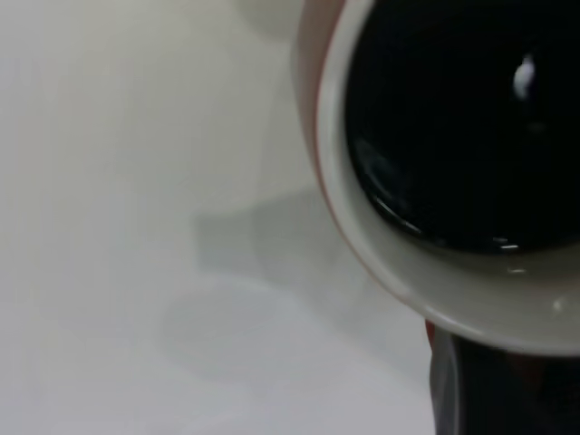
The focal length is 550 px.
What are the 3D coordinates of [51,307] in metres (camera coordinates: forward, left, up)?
(0.219, 0.096, -0.033)

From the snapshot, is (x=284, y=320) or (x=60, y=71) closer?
(x=60, y=71)

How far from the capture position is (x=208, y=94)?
18.3 centimetres

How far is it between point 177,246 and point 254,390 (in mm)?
69

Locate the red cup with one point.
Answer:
[313,109]

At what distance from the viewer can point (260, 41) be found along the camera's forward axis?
0.176 metres

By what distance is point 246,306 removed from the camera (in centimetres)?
21.2

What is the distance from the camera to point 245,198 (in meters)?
0.196

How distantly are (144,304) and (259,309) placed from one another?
4.5 centimetres

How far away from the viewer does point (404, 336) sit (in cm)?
21.2

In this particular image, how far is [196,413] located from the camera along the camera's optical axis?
0.233 meters

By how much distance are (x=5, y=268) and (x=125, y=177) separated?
0.207 ft

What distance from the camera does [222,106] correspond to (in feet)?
0.605

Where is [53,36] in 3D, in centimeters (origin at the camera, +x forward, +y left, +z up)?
(18.0, 7.8, 6.0)

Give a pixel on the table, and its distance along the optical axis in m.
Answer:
(118, 227), 0.204 m

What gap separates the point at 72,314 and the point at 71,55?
0.324 feet

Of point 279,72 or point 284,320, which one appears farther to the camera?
point 284,320

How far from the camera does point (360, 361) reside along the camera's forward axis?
8.55 inches
